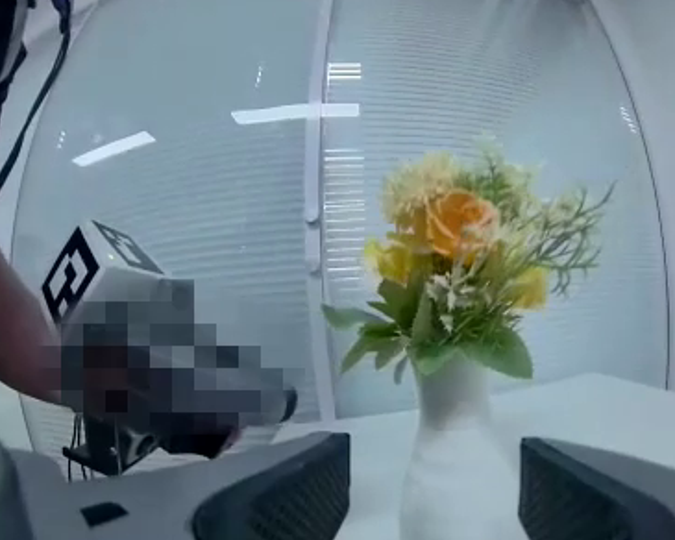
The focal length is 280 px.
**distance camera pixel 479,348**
About 12.1 centimeters.

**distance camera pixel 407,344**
About 14.5 centimeters.

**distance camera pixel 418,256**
About 14.7 centimeters.

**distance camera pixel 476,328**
About 12.6 centimeters.

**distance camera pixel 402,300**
About 15.5 centimeters.

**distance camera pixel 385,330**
About 16.1 centimeters.

